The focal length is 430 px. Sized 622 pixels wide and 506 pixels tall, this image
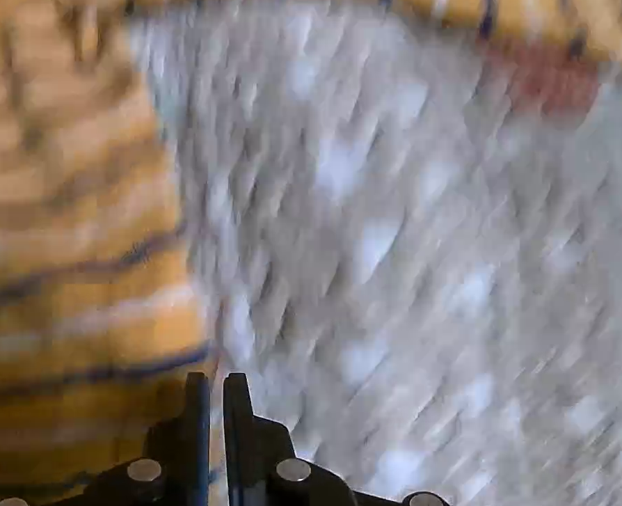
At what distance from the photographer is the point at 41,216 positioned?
0.170 meters

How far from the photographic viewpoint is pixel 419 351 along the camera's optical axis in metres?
0.143

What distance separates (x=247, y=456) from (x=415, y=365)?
74 mm

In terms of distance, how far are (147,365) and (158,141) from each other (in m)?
0.104

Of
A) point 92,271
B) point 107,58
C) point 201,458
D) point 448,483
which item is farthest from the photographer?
point 107,58

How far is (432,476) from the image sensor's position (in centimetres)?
13.7

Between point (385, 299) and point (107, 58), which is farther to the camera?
point (107, 58)

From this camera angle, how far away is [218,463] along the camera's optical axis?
145 mm

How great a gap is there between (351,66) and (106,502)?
0.175 meters

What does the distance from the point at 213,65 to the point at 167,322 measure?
123 millimetres

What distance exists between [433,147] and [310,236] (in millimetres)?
60

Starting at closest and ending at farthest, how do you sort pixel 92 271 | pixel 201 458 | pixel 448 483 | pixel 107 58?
pixel 201 458 < pixel 448 483 < pixel 92 271 < pixel 107 58

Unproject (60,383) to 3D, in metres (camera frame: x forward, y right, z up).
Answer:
(0.150, -0.102, -0.055)

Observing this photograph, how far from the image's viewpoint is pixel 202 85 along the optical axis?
18.9 centimetres

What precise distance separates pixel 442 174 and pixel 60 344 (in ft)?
0.558

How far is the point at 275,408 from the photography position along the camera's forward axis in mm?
152

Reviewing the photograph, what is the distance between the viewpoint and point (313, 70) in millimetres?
172

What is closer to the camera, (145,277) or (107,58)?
(145,277)

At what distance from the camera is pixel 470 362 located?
14.2 cm

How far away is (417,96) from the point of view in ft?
0.552

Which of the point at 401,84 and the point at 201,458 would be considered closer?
the point at 201,458

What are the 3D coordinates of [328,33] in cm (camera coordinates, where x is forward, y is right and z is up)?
(17.8, 1.2, 10.0)

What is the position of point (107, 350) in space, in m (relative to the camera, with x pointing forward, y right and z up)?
(0.157, -0.082, -0.040)
